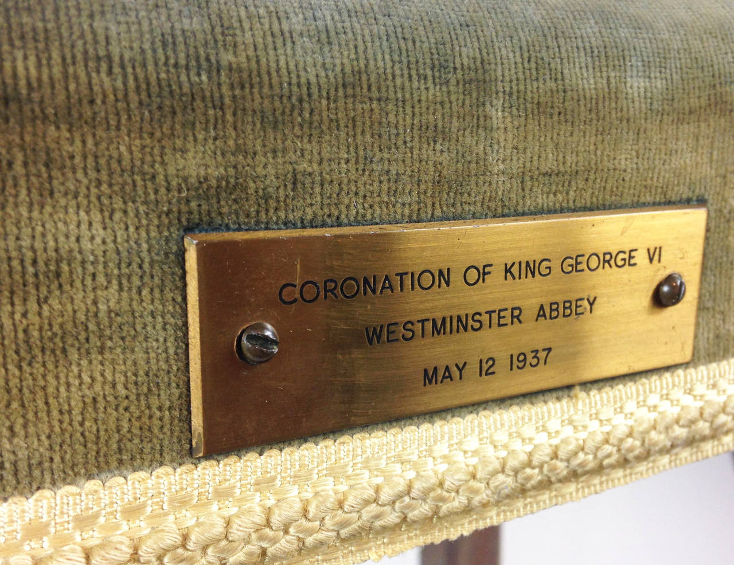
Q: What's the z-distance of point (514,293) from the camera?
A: 4.6in
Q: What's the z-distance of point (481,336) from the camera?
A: 4.6in
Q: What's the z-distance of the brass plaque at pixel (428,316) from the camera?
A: 4.4in
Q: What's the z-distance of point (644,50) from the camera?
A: 4.9in
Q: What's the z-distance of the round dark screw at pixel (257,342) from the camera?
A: 4.0in
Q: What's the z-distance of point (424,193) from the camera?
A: 4.4in
